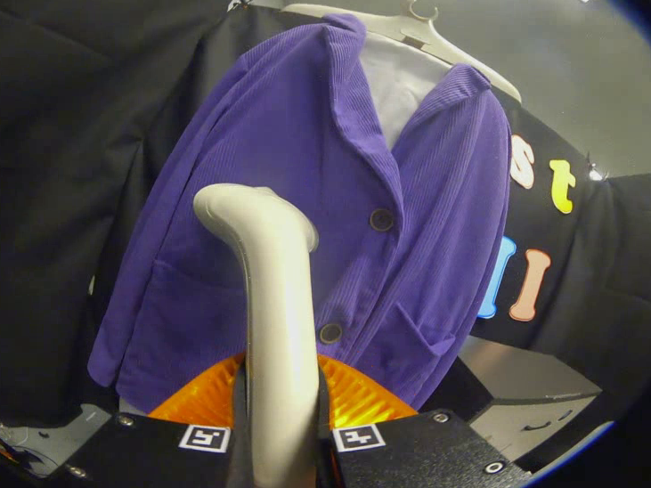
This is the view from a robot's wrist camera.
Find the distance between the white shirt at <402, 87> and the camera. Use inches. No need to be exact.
It's about 11 in away.

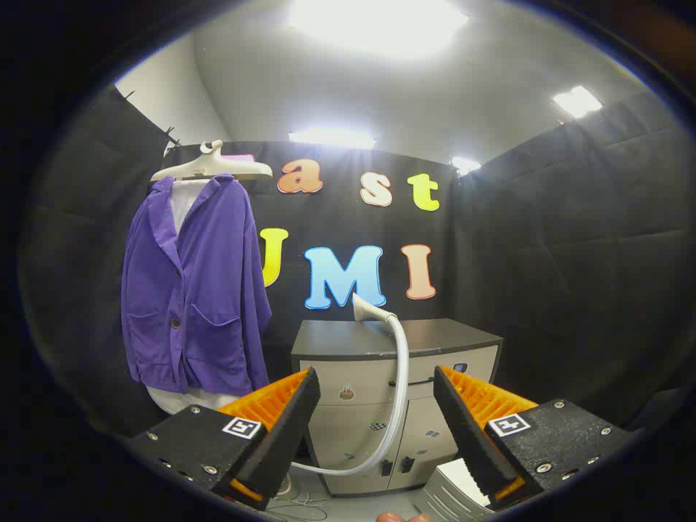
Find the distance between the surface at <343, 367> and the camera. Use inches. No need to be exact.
It's about 17 in away.

